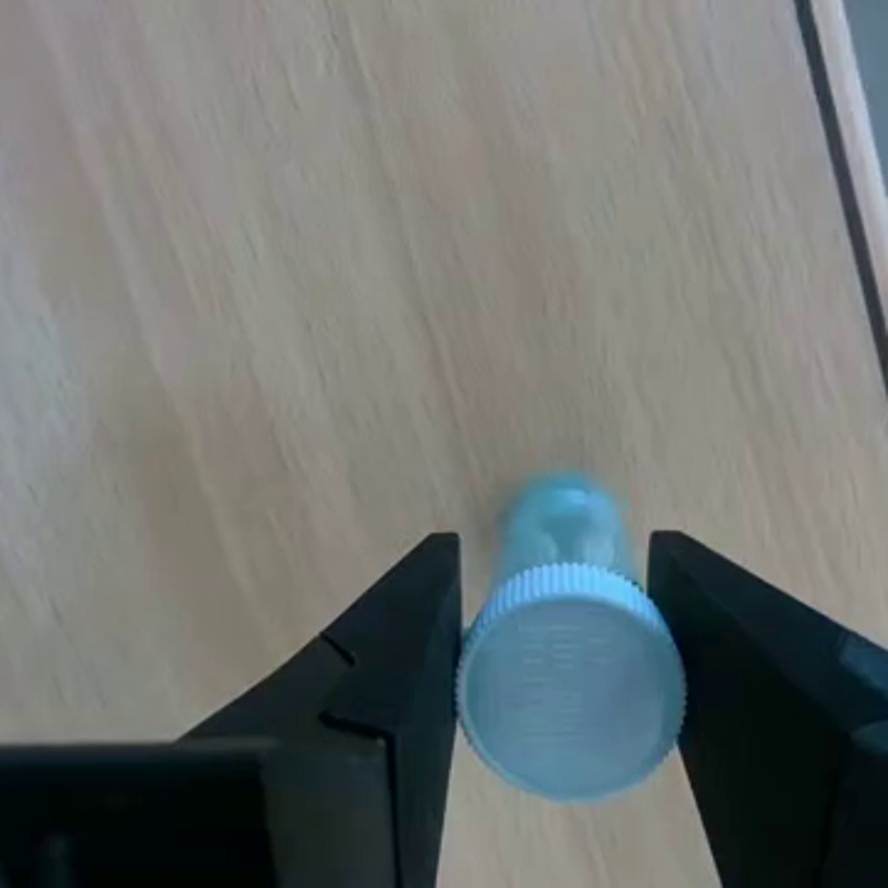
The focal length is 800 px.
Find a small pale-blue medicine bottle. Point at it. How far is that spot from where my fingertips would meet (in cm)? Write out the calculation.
Where the fingertips would meet: at (575, 580), depth: about 10.9 cm
Small pale-blue medicine bottle: at (561, 647), depth: about 8.5 cm
Forward = object depth - fingertip depth = 8.5 - 10.9 = -2.4 cm
Right of the fingertips: about -0.4 cm
Down from the fingertips: about 0.3 cm
Distance = sqrt(forward^2 + right^2 + down^2) = sqrt((-2.4)^2 + (-0.4)^2 + 0.3^2) = 2.5 cm
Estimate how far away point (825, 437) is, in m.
0.161
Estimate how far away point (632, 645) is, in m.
0.085
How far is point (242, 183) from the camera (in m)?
0.135
